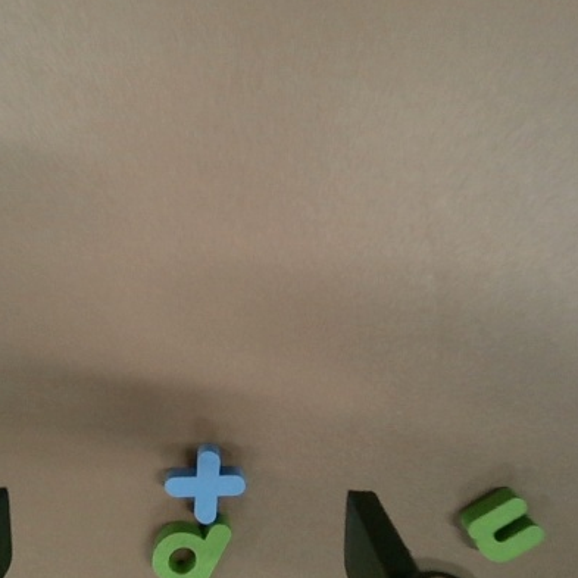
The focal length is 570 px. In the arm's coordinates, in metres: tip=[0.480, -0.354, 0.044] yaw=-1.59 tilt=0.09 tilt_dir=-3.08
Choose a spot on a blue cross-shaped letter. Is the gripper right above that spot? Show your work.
Blue cross-shaped letter: at (206, 484)
Going straight down, the gripper lands at: (185, 446)
Gap right in the picture ≈ 0.007 m
Gap up in the picture ≈ -0.012 m
Picture right, in the arm's axes = (cos(yaw), sin(yaw)) = (cos(-1.59), sin(-1.59)) = (-0.019, -1.000)
Picture up, in the arm's axes = (-sin(yaw), cos(yaw)) = (1.000, -0.019)
Move = gap right × picture right + gap up × picture up = 0.007 × (-0.019, -1.000) + (-0.012) × (1.000, -0.019) = (-0.012, -0.007) m
New position = tip + move = (0.480, -0.354) + (-0.012, -0.007) = (0.468, -0.361) m
Distance to move = √((-0.012)² + (-0.007)²) = 0.014 m
Lined up (within 0.02 m)? 0.014 < 0.02, so yes
